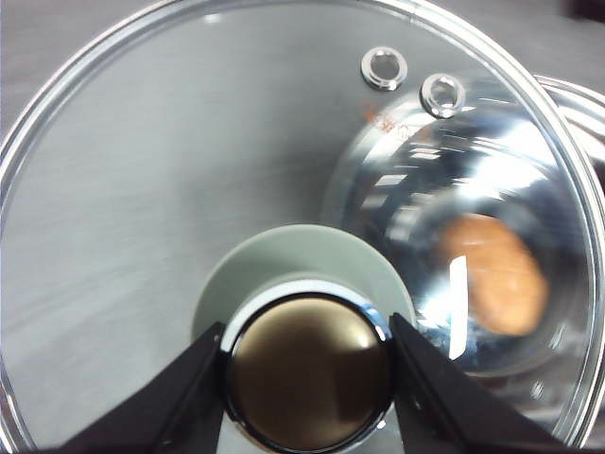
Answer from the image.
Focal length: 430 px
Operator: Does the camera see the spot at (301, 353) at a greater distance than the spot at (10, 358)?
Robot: No
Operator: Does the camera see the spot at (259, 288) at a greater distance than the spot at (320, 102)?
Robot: No
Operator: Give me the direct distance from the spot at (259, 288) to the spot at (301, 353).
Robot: A string stretched from the spot at (259, 288) to the spot at (301, 353) would measure 0.8 inches.
